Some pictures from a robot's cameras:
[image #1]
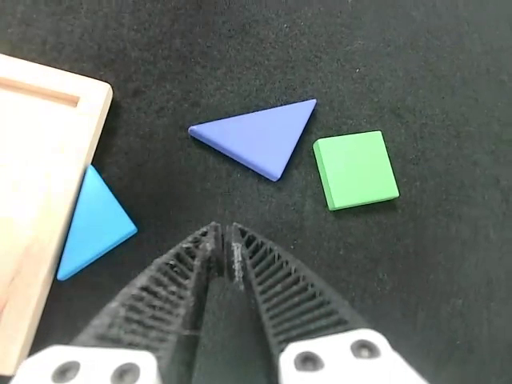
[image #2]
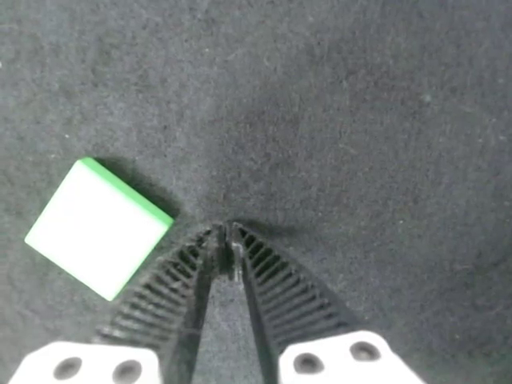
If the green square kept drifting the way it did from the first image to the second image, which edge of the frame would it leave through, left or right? Left
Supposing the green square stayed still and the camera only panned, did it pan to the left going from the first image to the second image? No
